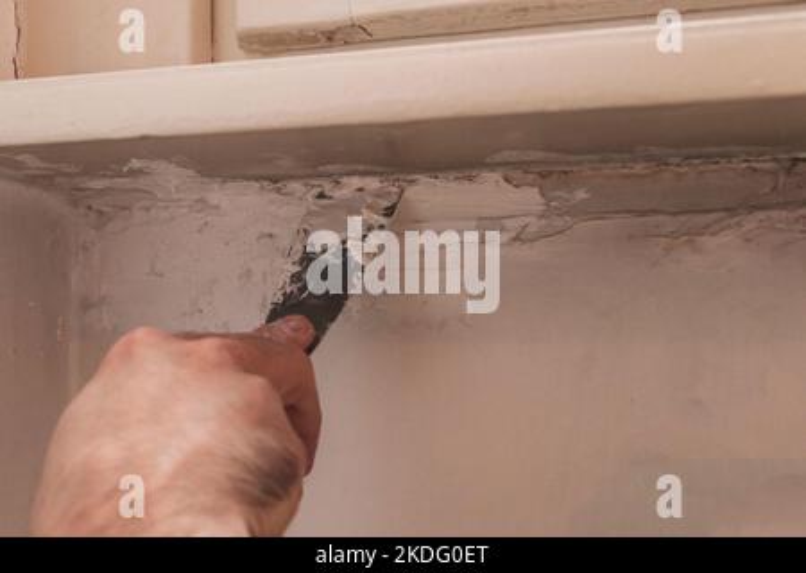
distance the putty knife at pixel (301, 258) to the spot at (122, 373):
16.5 cm
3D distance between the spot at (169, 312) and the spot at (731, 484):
24.6 cm
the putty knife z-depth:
56.9 cm
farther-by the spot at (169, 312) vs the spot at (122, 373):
18.7 cm
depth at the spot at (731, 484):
52.8 cm
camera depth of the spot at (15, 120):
48.3 cm
